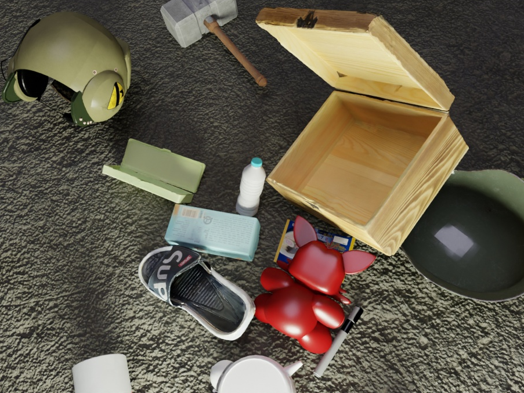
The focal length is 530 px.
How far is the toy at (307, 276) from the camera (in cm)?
91.9
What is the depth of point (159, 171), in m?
1.049
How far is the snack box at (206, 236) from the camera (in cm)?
102.9
